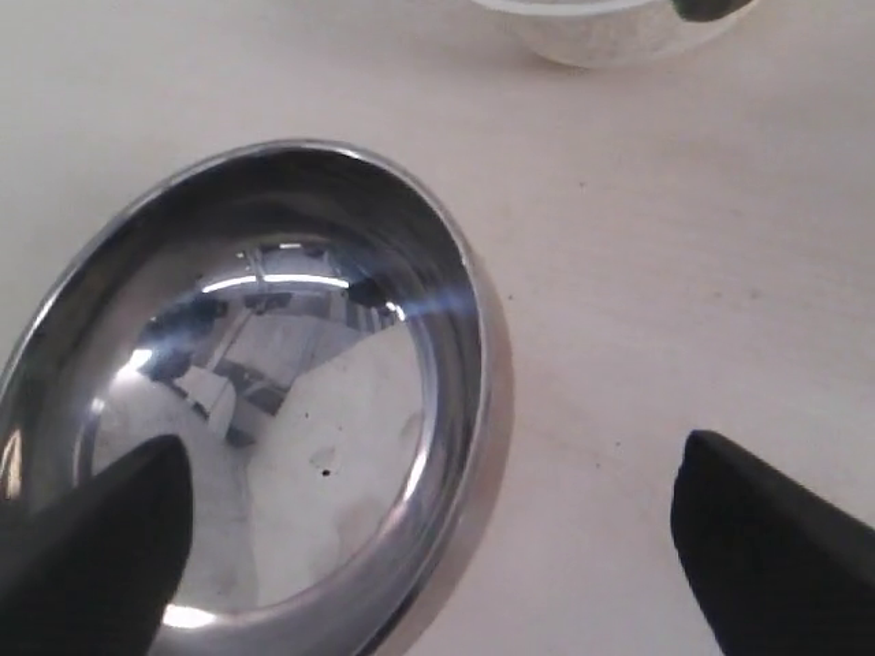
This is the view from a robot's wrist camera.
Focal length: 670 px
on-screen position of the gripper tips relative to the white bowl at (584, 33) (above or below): Below.
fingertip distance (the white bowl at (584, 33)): 14 cm.
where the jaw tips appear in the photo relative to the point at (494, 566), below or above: Above.
